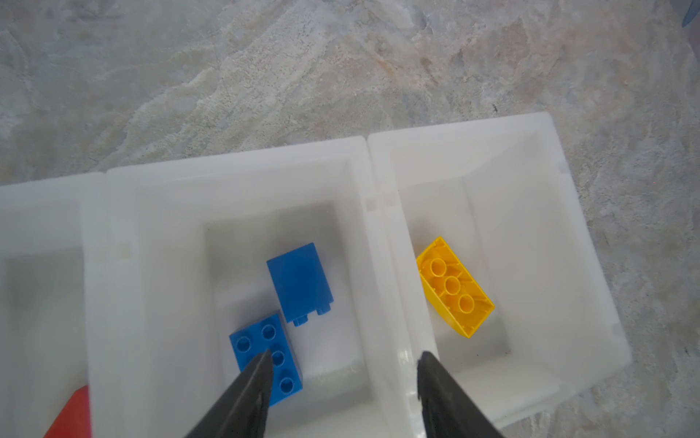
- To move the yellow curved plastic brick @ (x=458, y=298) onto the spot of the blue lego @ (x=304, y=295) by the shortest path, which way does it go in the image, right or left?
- Left.
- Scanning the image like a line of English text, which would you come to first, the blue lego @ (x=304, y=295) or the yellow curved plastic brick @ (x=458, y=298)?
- The blue lego.
